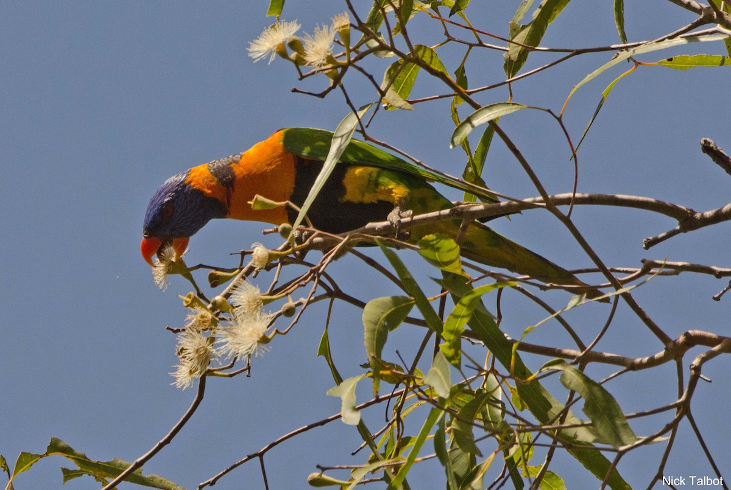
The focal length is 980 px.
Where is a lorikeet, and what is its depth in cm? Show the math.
Location: (334, 204)
Edges: (165, 182), (593, 292)
Size in pixels = sqrt((593 - 165)^2 + (292 - 182)^2) = 442 px
Physical size ≈ 30.5 cm
Depth = focal length * physical size / size in pixels = 980 * 30.5 / 442 = 67.6 cm
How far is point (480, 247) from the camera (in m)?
0.642
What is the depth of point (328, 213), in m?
0.680
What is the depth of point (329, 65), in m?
0.423
